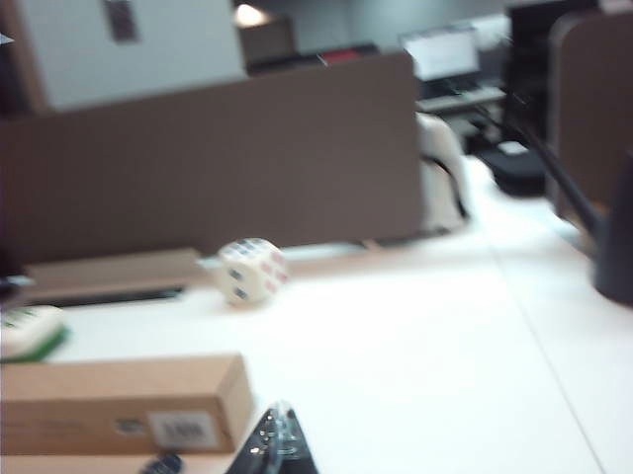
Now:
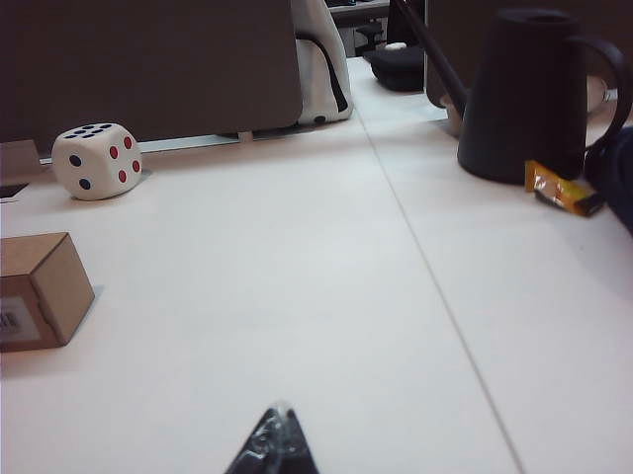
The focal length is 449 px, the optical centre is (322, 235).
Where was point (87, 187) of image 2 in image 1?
[242, 295]
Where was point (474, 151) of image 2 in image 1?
[609, 276]
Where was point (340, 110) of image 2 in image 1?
[460, 219]
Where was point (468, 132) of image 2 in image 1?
[601, 257]
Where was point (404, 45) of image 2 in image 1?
[522, 149]
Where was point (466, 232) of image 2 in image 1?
[607, 369]
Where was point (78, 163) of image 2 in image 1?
[236, 276]
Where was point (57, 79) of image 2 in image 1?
[220, 200]
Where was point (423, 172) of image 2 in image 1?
[554, 293]
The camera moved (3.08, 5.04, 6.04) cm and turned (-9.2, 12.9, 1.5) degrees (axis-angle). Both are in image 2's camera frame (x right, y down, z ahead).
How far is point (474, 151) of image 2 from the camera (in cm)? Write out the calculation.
Same point in image 1: (609, 276)
Lens distortion: small
Without the rotation = (609, 276) rotated by (9.2, -12.9, -1.5) degrees = (482, 197)
Shift in y = 197 - 151 = 46 px
Pixels from centre = 197 - 235 = -38 px
Depth = (focal length × move down - pixels from centre × move ahead) / shift = (449 × 5.04 - (-38) × 6.04) / 46 = (2262.96 - (-229.52)) / 46 = 2492.48 / 46 = 54.2 cm
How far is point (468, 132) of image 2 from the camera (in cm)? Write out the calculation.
Same point in image 1: (601, 257)
Lens distortion: small
Without the rotation = (601, 257) rotated by (9.2, -12.9, -1.5) degrees = (477, 180)
Shift in y = 180 - 132 = 48 px
Pixels from centre = 180 - 235 = -55 px
Depth = (focal length × move down - pixels from centre × move ahead) / shift = (449 × 5.04 - (-55) × 6.04) / 48 = (2262.96 - (-332.2)) / 48 = 2595.16 / 48 = 54.1 cm
